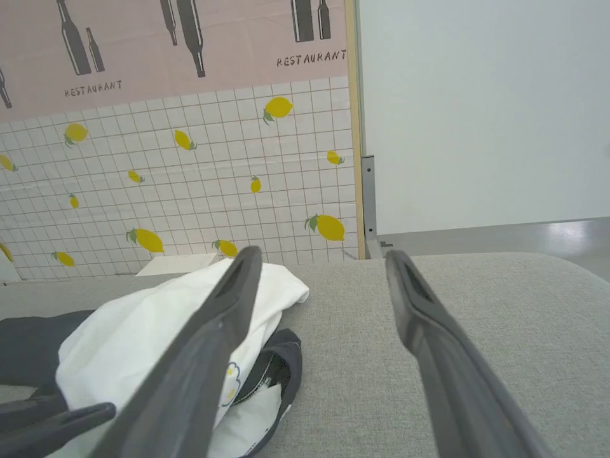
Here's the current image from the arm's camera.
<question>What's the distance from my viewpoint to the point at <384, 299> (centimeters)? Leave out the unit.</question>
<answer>36.8</answer>
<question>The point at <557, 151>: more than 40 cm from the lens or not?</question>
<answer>yes</answer>
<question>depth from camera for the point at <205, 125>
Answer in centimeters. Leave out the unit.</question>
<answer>87.3</answer>
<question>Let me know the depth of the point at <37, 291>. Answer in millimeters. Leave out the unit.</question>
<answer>488</answer>
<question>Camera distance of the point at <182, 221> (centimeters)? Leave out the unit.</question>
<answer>100.5</answer>
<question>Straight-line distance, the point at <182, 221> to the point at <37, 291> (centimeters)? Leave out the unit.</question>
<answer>53.1</answer>
